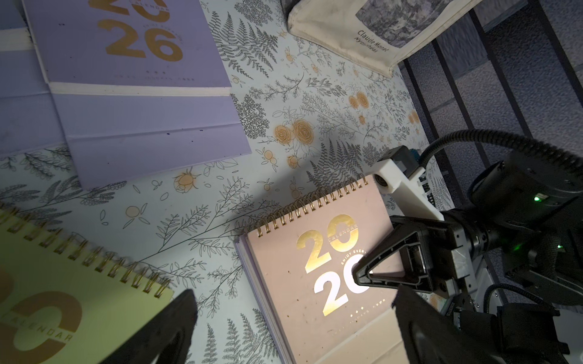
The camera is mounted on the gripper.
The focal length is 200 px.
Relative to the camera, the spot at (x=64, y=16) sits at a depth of 17.2 centimeters.
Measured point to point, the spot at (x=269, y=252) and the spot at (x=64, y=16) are 25.8 centimeters apart.
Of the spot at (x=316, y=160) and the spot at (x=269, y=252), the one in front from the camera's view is the spot at (x=269, y=252).
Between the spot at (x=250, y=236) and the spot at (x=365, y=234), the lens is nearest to the spot at (x=250, y=236).
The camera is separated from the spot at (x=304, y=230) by 20.7 centimeters.
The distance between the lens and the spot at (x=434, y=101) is 64.2 centimeters.
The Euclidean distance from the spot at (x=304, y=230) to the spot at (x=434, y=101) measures 67.1 centimeters.
